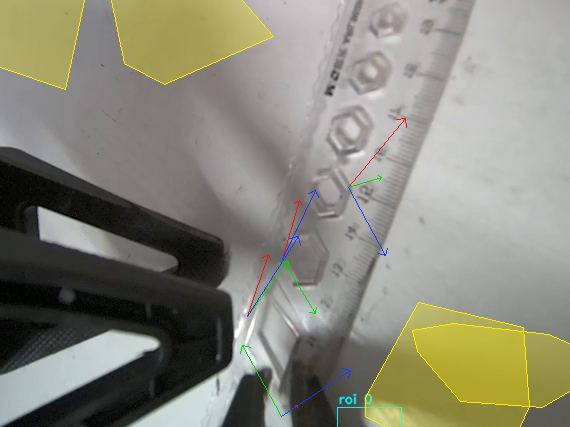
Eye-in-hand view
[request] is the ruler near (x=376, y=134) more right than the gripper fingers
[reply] Yep
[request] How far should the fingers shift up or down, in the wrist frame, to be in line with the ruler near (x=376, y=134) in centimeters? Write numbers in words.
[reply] Up six centimetres
